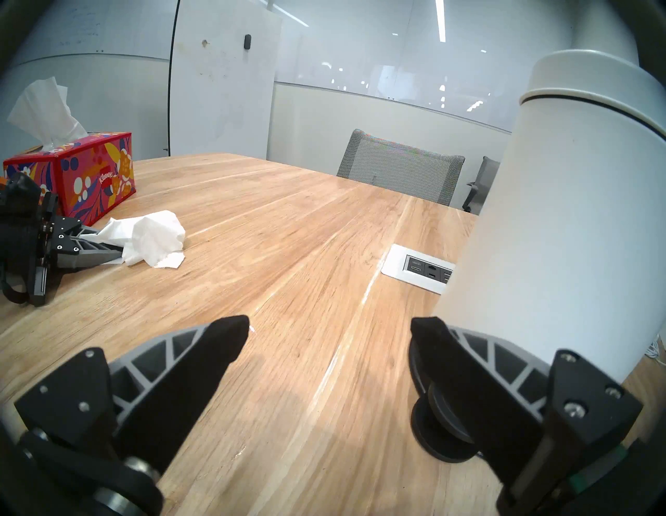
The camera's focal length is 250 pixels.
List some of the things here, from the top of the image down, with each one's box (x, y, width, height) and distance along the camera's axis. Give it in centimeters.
- whiteboard: [272, 0, 301, 131]; 186.2 cm
- whiteboard: [169, 0, 112, 159]; 180.7 cm
- gray mesh office chair: [337, 129, 128, 77]; 98.9 cm
- gray mesh office chair: [463, 156, 37, 59]; 203.0 cm

